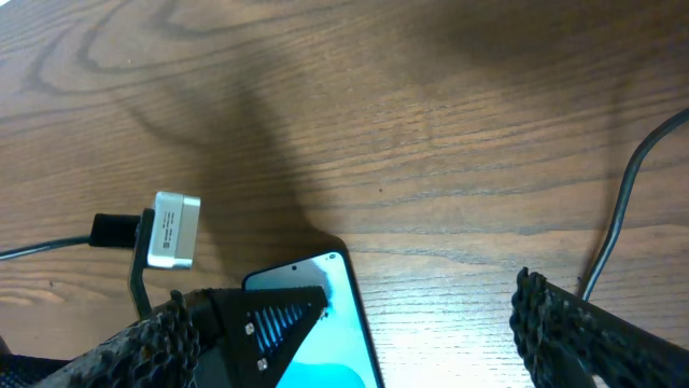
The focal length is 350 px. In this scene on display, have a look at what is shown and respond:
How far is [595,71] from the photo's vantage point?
199 mm

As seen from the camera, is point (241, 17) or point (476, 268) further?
point (241, 17)

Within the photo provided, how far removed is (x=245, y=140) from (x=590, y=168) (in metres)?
0.242

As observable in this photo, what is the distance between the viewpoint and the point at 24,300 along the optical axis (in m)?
0.415

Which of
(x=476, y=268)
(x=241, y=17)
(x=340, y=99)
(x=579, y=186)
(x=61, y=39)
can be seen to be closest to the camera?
(x=579, y=186)

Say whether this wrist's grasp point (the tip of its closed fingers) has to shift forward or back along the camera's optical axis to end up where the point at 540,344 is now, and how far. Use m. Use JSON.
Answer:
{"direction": "back", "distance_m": 0.021}

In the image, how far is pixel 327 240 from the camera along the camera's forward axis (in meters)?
0.265

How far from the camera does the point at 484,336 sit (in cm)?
22.7

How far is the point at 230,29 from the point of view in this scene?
290 millimetres

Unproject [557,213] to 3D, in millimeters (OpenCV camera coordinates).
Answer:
(130, 13, 209)

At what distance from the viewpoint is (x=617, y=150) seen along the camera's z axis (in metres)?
0.197

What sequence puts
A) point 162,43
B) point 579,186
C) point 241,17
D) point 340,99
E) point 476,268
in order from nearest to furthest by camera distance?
point 579,186
point 476,268
point 340,99
point 241,17
point 162,43

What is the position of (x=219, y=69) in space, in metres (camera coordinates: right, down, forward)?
(-0.104, -0.104, 0.296)

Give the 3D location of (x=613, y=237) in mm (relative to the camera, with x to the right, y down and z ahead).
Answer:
(155, 26, 198)

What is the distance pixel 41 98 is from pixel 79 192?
120 millimetres

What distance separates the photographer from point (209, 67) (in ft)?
0.984

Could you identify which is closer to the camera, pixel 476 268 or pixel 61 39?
pixel 476 268

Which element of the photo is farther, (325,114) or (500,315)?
(325,114)

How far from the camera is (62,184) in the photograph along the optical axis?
0.380 meters

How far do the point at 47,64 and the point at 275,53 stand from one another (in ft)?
0.959

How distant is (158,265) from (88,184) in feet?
0.812

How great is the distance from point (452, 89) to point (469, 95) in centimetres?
1.2

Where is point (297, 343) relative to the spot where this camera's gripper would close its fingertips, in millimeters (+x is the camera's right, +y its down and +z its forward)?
(-27, 58, 119)

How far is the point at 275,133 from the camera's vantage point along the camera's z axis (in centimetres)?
27.8

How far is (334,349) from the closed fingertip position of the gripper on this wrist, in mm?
183

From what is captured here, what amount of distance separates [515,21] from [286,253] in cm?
22.5

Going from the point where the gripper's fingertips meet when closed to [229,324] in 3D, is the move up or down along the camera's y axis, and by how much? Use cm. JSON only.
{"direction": "down", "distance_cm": 3.6}
